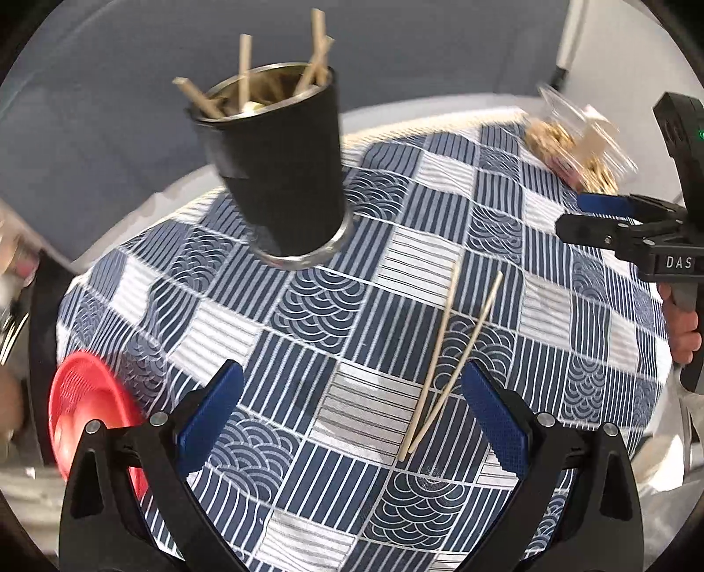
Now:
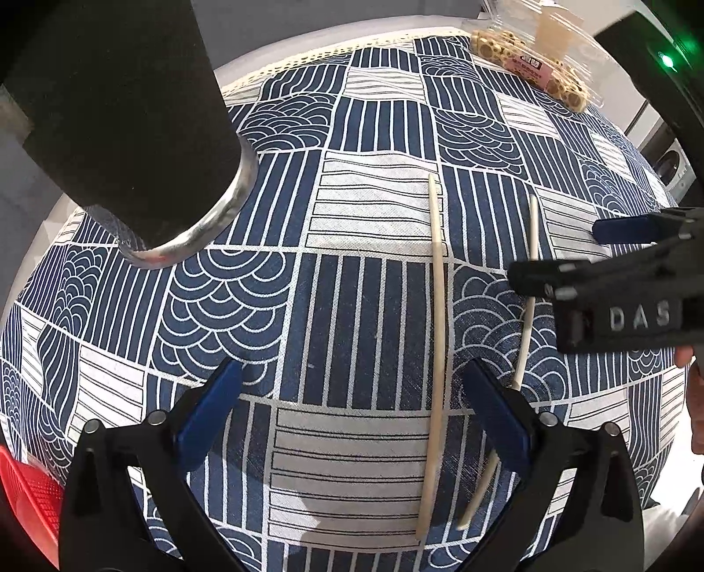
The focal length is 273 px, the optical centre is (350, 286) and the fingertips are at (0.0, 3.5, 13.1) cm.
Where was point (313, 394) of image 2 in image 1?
[361, 359]
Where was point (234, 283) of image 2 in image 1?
[330, 292]
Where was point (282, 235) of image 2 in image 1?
[363, 273]
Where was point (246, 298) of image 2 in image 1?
[336, 301]
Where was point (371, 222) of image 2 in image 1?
[413, 279]
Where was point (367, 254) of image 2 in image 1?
[407, 296]
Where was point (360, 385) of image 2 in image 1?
[385, 360]
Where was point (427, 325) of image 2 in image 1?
[427, 340]
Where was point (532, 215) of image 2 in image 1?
[514, 292]
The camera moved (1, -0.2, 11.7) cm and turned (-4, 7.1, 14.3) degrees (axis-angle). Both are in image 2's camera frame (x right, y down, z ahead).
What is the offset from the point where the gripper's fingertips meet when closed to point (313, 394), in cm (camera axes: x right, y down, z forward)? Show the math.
Match in image 1: (361, 359)
Lens distortion: small
With the camera's turn undone = (361, 359) rotated by (4, -7.1, -14.3) degrees = (343, 338)
Disparity in y = 338 - 394 = -56 px
Pixels from centre = 338 - 286 = 52 px
Depth = (focal length × move down - pixels from centre × move ahead) / disparity = (273 × (-0.2) - 52 × 11.7) / (-56) = (-54.6 - 608.4) / (-56) = -663 / (-56) = 11.8 cm
Right of the camera ≈ -1.7 cm
Down from the camera ≈ 5.0 cm
Offset = (right, down, depth) - fingertips = (-1.7, 5.0, 11.8) - (0.0, 3.5, 13.1) = (-1.7, 1.5, -1.3) cm
Would closing now pinch that exact spot? maybe
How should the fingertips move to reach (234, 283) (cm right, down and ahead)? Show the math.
Match in image 1: (330, 292)
Lens distortion: too large to triangulate
Estimated depth ≈ 13.0 cm
Right of the camera ≈ -5.9 cm
Down from the camera ≈ -0.2 cm
Offset = (right, down, depth) - fingertips = (-5.9, -0.2, 13.0) - (0.0, 3.5, 13.1) = (-5.9, -3.7, -0.1) cm
Would closing now pinch that exact spot? no
